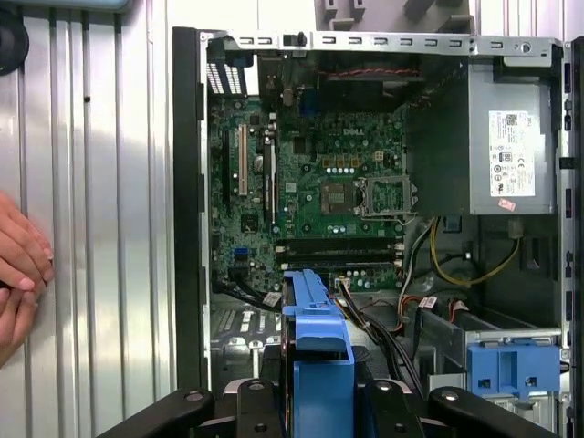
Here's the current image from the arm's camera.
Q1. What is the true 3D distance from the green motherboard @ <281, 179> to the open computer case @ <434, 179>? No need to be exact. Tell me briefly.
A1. Around 180 mm.

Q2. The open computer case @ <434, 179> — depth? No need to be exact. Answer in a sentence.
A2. Its depth is about 394 mm.

